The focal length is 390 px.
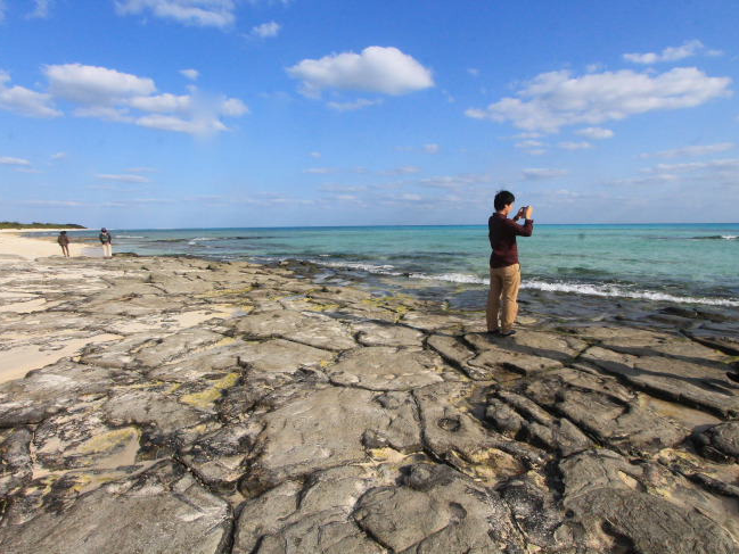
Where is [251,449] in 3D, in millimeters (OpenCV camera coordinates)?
(-726, 1063, 2417)

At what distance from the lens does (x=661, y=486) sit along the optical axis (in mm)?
2128

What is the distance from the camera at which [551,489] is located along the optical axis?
6.88 ft

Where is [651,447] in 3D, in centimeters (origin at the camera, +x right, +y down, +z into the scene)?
(180, 109, 250)

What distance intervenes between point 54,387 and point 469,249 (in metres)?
25.0

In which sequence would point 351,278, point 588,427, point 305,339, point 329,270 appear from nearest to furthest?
point 588,427
point 305,339
point 351,278
point 329,270

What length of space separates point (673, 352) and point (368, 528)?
4.27m

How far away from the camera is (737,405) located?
3.07m

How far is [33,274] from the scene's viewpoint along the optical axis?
9.78 m

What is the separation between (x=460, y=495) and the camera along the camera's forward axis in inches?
78.7

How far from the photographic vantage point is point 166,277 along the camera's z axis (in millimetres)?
9584

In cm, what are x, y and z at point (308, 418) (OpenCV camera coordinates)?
(-44, 101, 280)

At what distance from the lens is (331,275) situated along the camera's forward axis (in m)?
12.5

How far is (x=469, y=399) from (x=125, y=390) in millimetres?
2790

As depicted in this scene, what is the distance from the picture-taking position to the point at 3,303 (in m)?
6.35

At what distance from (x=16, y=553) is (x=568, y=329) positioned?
229 inches

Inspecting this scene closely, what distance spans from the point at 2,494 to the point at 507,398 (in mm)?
3171

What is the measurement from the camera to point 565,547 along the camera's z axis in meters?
1.73

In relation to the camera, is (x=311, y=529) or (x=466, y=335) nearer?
(x=311, y=529)

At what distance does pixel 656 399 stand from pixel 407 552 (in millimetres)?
2745

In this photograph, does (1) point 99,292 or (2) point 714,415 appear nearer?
(2) point 714,415

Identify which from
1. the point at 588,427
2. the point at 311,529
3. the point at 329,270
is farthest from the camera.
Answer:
the point at 329,270

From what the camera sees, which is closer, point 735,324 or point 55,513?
point 55,513
